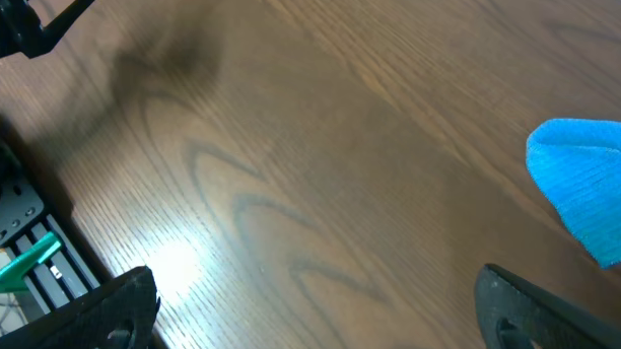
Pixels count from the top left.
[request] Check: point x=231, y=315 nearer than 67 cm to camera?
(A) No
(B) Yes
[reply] B
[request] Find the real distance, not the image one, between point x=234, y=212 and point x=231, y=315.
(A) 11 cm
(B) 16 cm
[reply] A
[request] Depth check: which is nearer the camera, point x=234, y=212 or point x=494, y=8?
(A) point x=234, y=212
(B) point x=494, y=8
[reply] A
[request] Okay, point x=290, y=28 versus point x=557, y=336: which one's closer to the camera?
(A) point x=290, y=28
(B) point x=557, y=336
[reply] B
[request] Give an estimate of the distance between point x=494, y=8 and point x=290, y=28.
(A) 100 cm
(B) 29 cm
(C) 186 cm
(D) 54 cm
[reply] B
